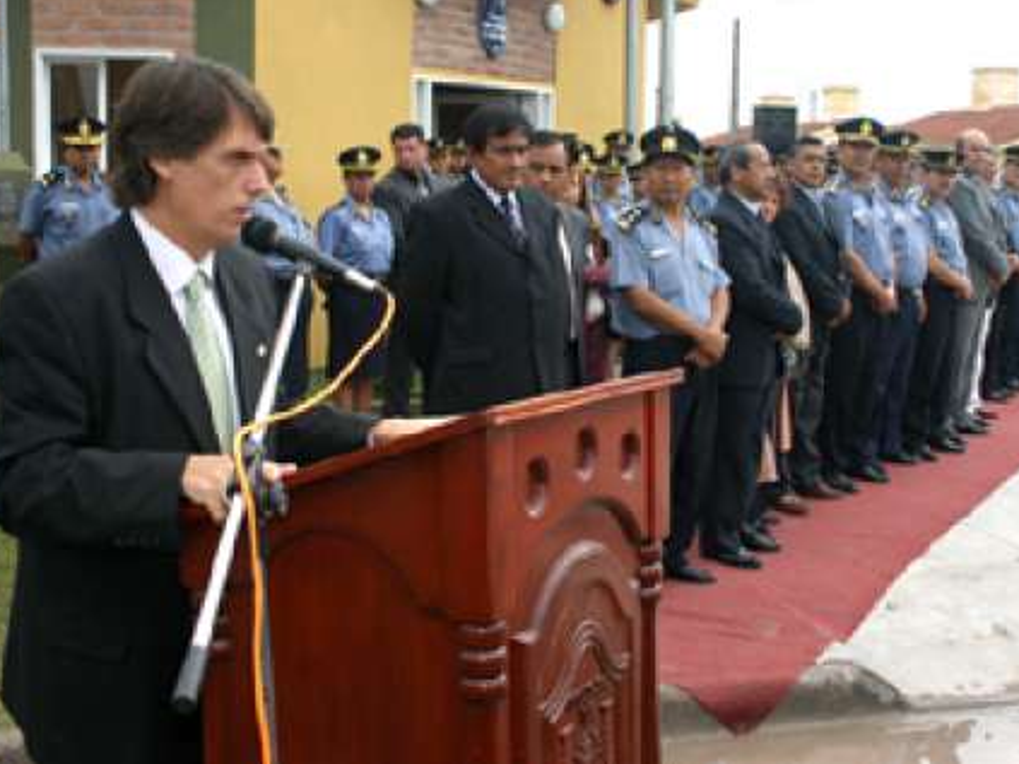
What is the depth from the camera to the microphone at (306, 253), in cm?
243.9
